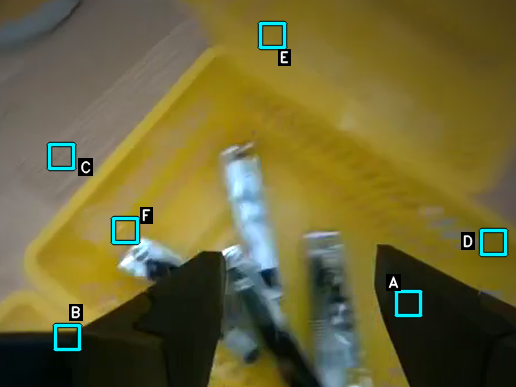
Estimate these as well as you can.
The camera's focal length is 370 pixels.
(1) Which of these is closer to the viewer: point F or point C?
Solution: Point F
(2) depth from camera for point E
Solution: About 8.4 in
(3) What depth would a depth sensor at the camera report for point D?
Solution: About 5.5 in
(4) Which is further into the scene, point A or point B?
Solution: Point A
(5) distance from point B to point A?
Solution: About 2.9 in
